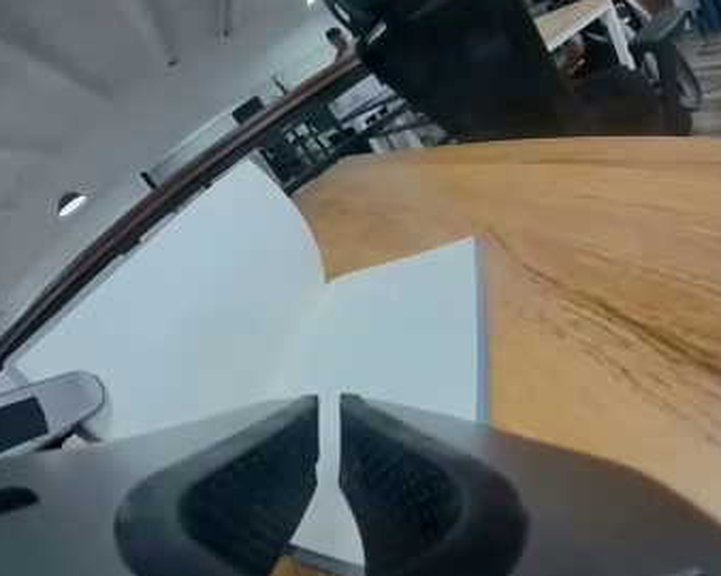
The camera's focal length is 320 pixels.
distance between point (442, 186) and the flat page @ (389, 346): 0.22 meters
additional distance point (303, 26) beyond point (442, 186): 4.28 meters
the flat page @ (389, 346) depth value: 0.20 meters
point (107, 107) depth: 3.54 meters
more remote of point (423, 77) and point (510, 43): point (423, 77)
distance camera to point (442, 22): 0.40 meters
